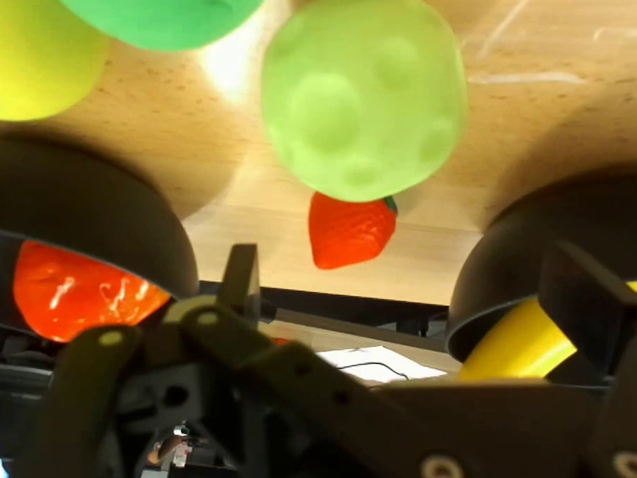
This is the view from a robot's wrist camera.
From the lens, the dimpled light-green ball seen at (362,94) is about 5.2 in away.
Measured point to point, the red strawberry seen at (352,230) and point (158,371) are 5.7 in apart.
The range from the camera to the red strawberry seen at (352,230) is 9.2 in.
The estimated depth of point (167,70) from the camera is 7.9 in.
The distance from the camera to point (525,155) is 8.9 in.
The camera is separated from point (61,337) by 11.1 in.
